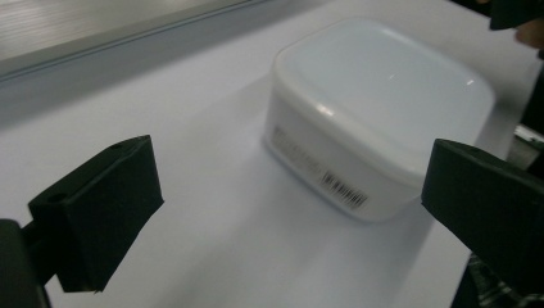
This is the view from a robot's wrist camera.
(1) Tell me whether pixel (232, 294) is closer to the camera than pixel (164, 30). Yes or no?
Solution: yes
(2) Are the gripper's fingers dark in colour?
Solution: Yes, they are dark.
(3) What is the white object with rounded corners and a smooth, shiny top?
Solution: It looks like a white plastic container with a lid.
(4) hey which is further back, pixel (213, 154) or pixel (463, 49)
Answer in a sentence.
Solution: Seen from the camera, of pixel (213, 154) and pixel (463, 49) the further one is pixel (463, 49).
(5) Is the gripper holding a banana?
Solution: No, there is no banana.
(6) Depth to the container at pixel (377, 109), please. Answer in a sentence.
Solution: The distance from the camera to the container at pixel (377, 109) is 14.8 cm.
